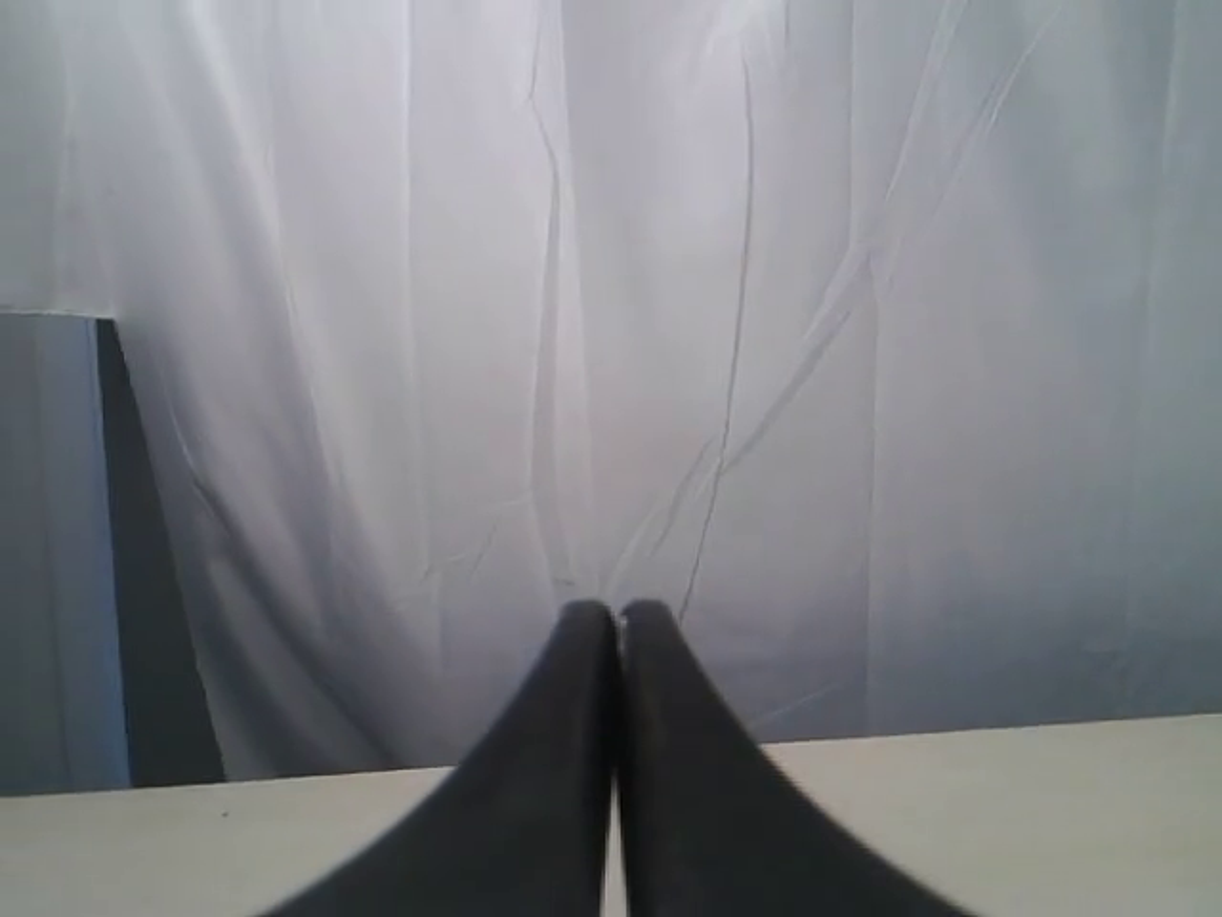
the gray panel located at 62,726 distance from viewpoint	0.930 m
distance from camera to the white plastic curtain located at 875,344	0.821 m
